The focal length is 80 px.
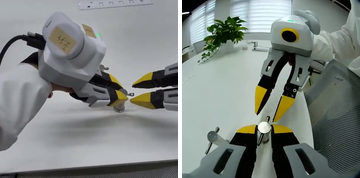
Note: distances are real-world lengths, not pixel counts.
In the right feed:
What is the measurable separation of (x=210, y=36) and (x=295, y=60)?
71.2 cm

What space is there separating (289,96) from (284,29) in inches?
4.02

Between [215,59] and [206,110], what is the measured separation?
492 millimetres

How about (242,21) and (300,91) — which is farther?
(242,21)

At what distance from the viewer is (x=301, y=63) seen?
0.449 ft

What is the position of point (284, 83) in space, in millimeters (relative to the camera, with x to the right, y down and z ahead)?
(54, -23, 324)

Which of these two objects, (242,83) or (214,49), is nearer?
(242,83)

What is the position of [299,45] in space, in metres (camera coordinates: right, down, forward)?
(0.047, -0.070, 0.115)

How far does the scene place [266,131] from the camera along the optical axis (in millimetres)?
110

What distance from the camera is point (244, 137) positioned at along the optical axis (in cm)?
7.2

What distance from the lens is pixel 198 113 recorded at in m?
0.164

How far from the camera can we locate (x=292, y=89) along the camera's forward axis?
0.131 metres

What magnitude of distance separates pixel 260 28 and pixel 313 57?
225.2 cm

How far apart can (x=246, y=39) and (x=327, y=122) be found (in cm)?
246.0

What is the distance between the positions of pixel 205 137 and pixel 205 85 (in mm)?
228

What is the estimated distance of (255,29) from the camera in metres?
1.800

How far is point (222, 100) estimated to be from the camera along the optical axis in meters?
0.219

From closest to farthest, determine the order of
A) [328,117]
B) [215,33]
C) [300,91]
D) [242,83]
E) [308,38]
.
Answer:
[308,38], [300,91], [328,117], [242,83], [215,33]

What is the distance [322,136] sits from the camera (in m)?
0.165

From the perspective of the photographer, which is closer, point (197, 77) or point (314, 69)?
point (197, 77)

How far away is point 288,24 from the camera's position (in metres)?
0.090

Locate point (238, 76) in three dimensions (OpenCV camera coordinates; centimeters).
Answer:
(-13.8, -5.2, 32.7)

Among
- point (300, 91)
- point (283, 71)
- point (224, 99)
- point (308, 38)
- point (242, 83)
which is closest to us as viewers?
point (308, 38)
